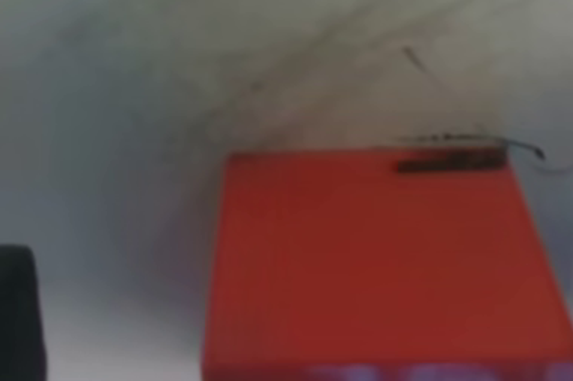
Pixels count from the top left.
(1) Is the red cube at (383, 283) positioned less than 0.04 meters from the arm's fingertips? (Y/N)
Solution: Y.
